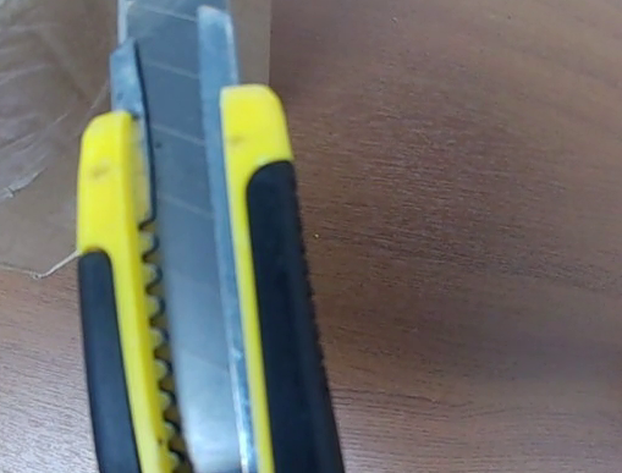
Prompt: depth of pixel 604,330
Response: Along the camera's viewing axis, pixel 604,330 is 24.0 cm out.

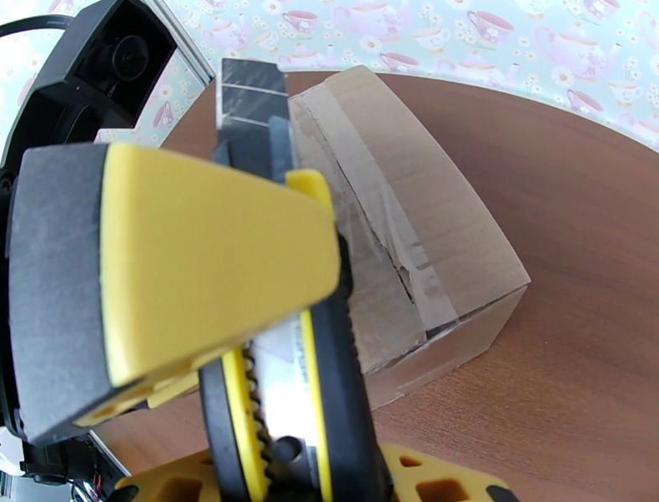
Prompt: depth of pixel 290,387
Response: Along the camera's viewing axis, pixel 290,387 is 5.9 cm out.

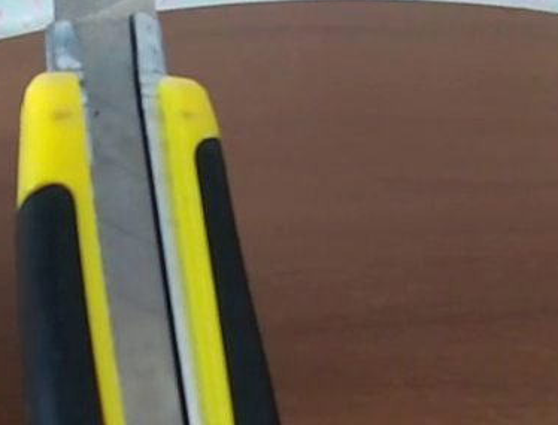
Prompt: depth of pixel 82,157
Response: Along the camera's viewing axis, pixel 82,157 is 7.9 cm out.

